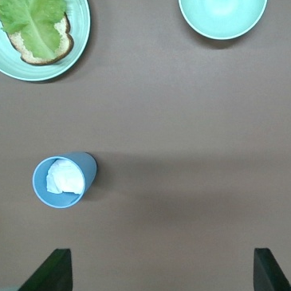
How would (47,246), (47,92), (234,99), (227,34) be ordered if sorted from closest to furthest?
(227,34) → (234,99) → (47,92) → (47,246)

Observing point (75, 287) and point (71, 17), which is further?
point (75, 287)

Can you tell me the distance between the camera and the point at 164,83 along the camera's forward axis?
536 mm

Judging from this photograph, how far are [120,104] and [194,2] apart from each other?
210 millimetres

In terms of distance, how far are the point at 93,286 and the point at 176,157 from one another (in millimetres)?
303

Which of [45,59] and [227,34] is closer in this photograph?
[227,34]

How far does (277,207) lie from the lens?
546mm

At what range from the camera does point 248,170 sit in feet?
1.778

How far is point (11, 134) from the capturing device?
587 mm

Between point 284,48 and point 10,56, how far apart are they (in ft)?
1.536

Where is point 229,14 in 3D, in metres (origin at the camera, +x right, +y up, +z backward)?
(0.139, 0.218, -0.496)

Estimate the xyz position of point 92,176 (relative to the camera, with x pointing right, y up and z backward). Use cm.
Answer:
(-8.8, -5.2, -53.3)

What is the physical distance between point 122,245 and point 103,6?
1.409 ft

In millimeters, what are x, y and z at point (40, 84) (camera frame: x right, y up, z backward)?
(-181, 108, -564)

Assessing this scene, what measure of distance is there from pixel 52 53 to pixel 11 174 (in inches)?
9.32

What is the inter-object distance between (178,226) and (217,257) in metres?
0.097

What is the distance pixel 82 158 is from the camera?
52.6 cm

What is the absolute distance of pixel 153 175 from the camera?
1.857 feet

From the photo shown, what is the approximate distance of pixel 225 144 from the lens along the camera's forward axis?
540 mm

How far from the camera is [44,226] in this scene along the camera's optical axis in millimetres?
610

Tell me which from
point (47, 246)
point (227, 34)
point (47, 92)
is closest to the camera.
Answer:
point (227, 34)

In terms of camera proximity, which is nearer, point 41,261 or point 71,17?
point 71,17

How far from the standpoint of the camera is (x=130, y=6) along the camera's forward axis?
0.522 metres
